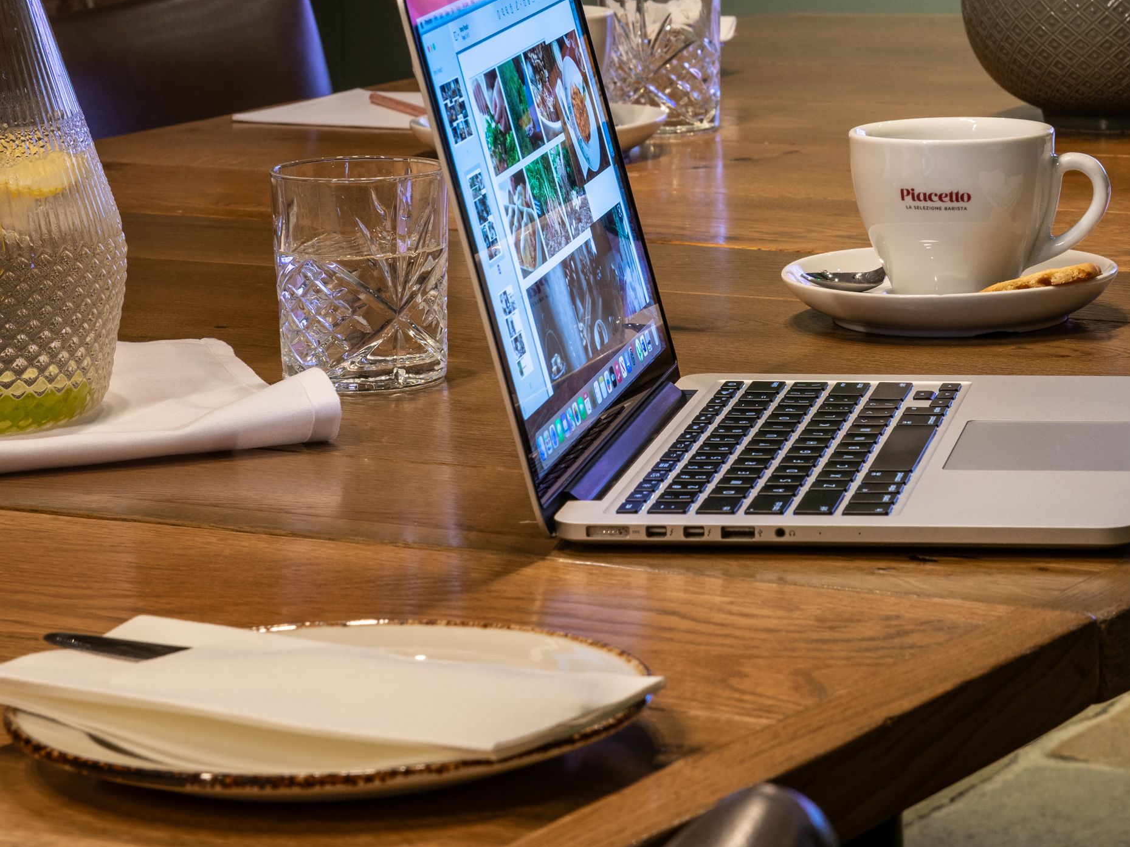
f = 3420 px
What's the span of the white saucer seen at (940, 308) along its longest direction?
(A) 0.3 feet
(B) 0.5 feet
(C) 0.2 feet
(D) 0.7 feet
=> B
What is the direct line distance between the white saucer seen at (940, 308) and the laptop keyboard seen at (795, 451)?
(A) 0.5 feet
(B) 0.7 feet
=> B
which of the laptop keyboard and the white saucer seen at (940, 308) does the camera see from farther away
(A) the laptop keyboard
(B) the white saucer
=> B
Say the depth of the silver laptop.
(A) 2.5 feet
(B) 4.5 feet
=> B
